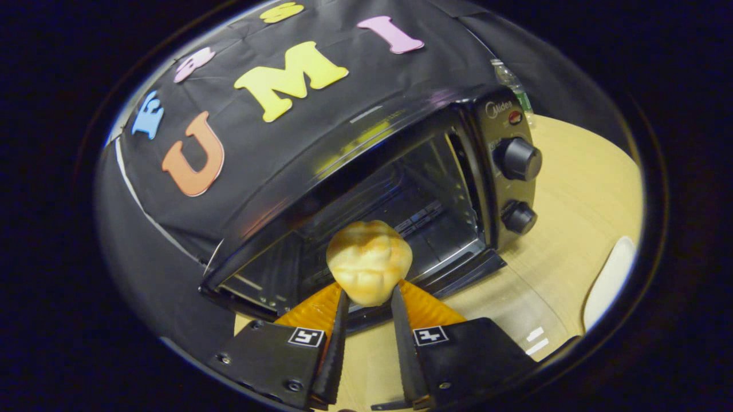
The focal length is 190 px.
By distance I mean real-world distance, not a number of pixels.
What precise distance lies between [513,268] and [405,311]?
0.553 ft

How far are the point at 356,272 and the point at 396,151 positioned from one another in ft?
0.300

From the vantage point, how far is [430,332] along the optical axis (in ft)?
0.206

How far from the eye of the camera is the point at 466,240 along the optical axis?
189 mm

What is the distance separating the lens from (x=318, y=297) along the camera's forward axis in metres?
0.108

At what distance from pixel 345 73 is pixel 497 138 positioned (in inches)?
24.26

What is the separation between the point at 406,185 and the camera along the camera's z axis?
1.160 ft

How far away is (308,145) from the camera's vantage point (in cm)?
54.2

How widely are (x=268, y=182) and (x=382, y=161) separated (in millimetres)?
568

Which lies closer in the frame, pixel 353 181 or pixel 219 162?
pixel 353 181

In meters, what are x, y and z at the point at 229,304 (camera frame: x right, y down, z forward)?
(-0.141, 0.109, 0.121)

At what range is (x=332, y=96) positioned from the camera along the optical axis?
487mm

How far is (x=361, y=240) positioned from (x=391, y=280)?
0.040 meters

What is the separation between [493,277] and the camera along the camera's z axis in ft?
0.549

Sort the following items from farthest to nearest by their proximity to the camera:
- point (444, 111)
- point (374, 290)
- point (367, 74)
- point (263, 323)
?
point (367, 74) > point (374, 290) > point (444, 111) > point (263, 323)

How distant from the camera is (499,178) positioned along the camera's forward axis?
11.1 centimetres

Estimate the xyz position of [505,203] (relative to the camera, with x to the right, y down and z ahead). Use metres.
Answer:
(0.124, -0.007, 0.130)

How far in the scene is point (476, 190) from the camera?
0.419 ft

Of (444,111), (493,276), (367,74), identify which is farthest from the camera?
(367,74)

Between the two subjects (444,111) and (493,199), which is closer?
(444,111)

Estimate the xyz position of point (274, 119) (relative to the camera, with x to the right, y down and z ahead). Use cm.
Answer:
(-30.8, -34.3, 47.8)

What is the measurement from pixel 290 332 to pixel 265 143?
620 mm

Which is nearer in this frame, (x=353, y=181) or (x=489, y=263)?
(x=353, y=181)
